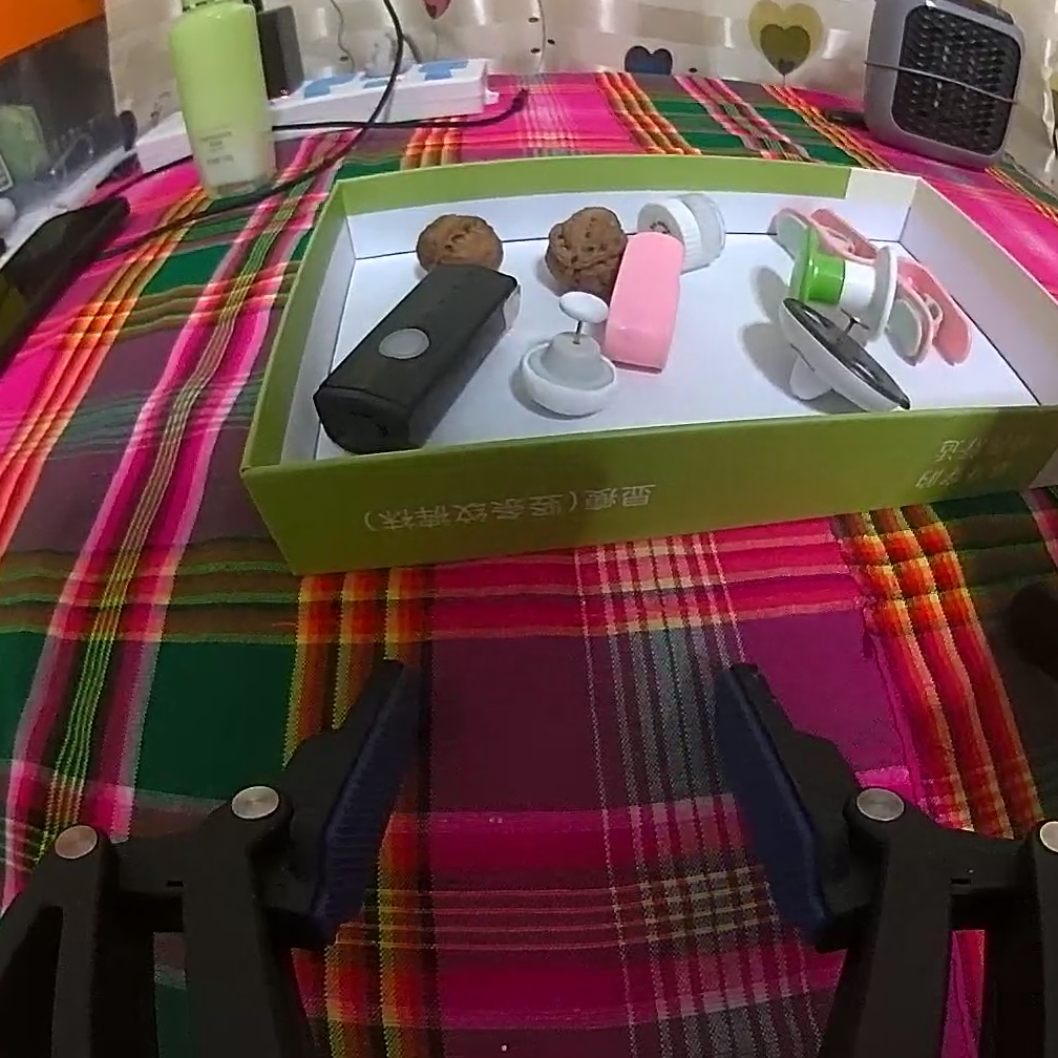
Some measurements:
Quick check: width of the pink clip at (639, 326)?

approximately 18 millimetres

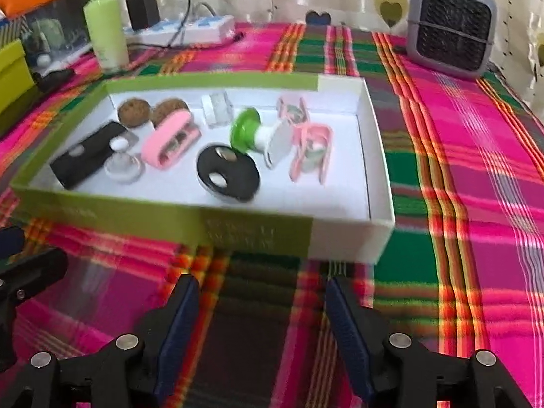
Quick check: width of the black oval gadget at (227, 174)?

approximately 40 millimetres

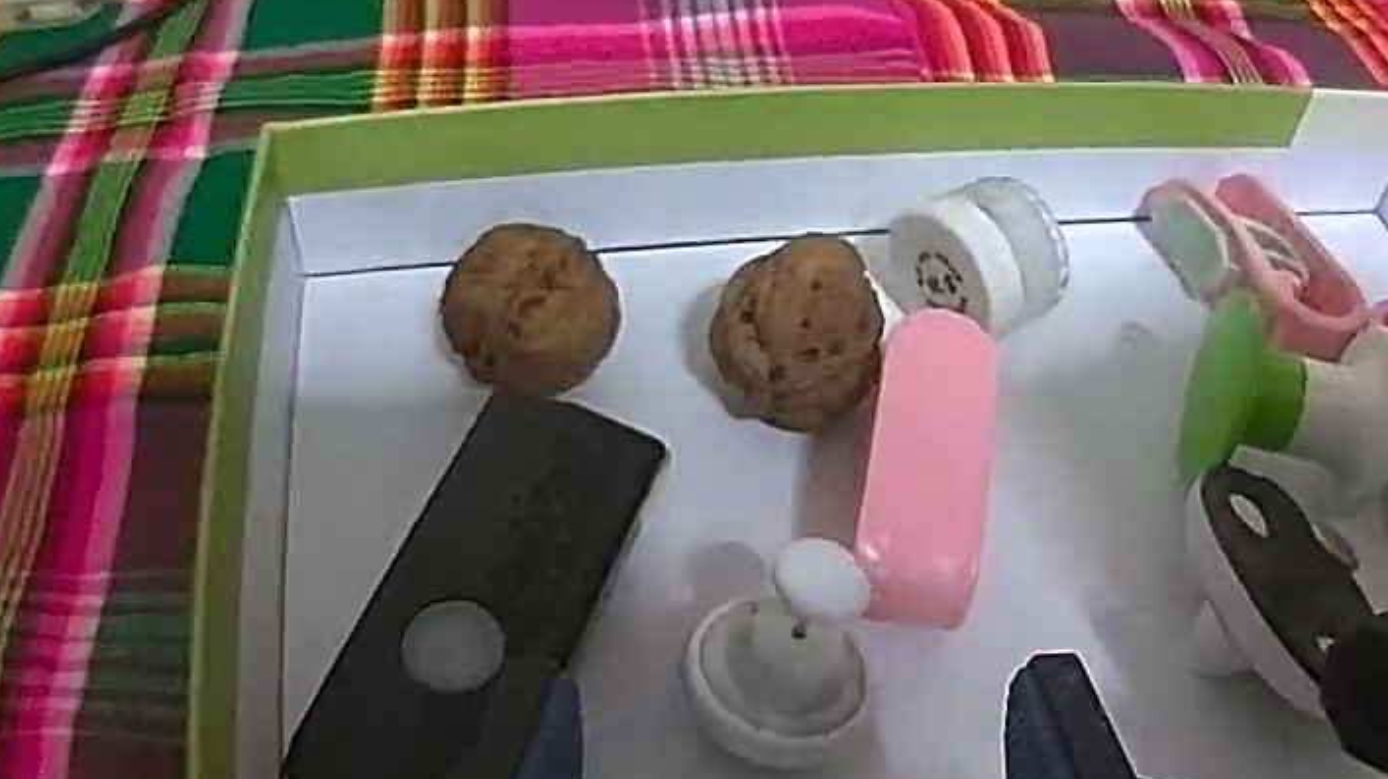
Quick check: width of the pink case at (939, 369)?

approximately 18 millimetres

